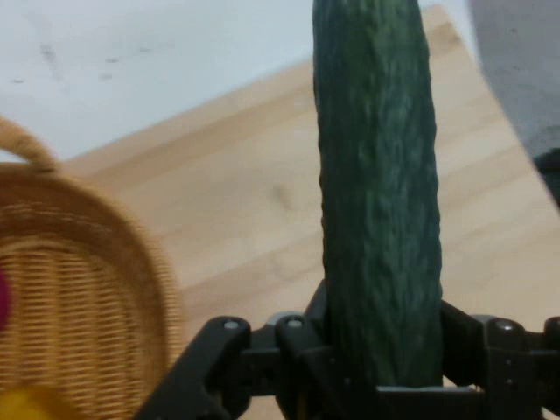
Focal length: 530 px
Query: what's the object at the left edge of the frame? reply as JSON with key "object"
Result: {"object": "woven basket"}
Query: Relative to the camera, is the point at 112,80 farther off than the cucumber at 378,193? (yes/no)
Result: Yes.
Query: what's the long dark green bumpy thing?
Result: It's a cucumber.
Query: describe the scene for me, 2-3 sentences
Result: A gripper with black fingers is holding a dark green cucumber up close to the camera. Below it is a light wooden board on a white surface, with a woven basket off to the left. The basket has something yellow and something dark pink in it, both only partly in view.
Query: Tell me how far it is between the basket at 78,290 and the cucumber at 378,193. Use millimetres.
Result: Around 331 millimeters.
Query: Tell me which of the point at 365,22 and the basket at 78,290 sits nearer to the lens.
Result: The point at 365,22.
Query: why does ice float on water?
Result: Ice floats because it's less dense than liquid water.
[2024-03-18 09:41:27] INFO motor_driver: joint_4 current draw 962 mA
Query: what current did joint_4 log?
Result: Joint_4 logged a current draw of 962 mA.
